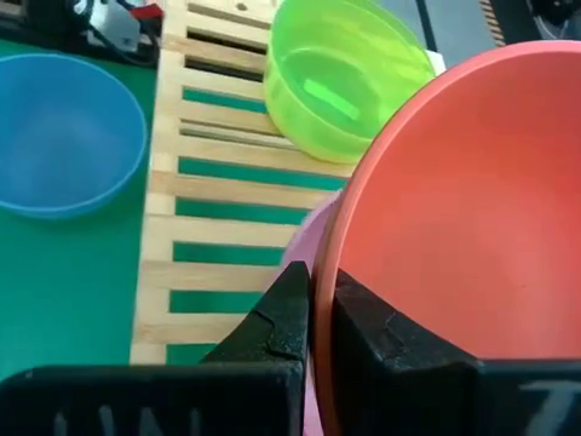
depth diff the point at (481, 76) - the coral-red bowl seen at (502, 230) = -3.9 centimetres
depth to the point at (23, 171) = 33.6 centimetres
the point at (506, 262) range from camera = 14.6 centimetres
